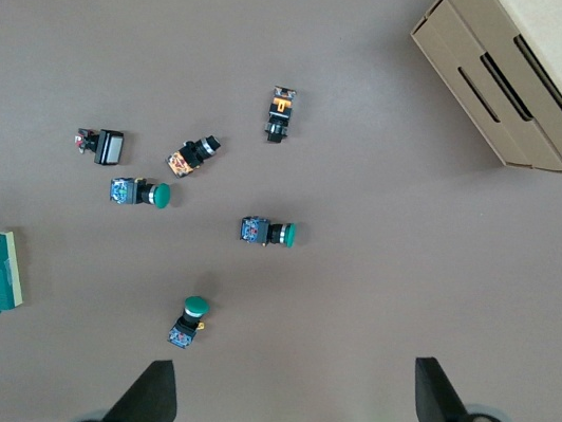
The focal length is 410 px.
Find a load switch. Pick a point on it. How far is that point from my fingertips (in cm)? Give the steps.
Where the fingertips would meet: pixel (295, 365), depth ≈ 16.4 cm
Load switch: pixel (1, 272), depth ≈ 61.3 cm
Forward = object depth − fingertip depth = 61.3 − 16.4 = 44.9 cm
Right of the fingertips ≈ -47.5 cm
Down from the fingertips ≈ 2.5 cm
Total distance = √(forward² + right² + down²) = √(44.9² + (-47.5)² + 2.5²) = 65.4 cm
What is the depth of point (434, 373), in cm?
13.2
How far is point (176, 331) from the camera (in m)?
0.637
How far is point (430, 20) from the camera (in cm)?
48.9
